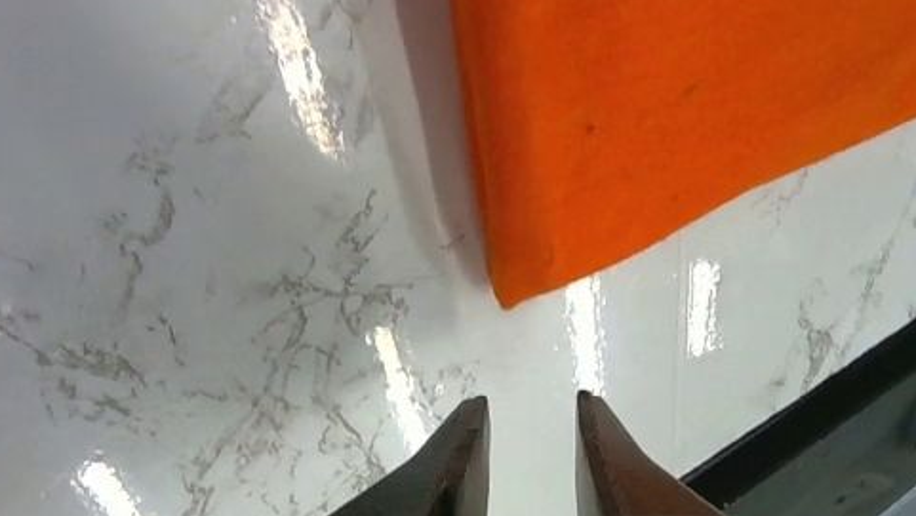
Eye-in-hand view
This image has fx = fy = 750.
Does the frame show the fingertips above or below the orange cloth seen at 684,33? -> below
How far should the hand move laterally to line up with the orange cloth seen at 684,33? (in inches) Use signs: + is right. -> 1.2
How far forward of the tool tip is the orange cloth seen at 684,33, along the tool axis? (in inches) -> 2.3
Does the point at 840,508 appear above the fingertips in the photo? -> no
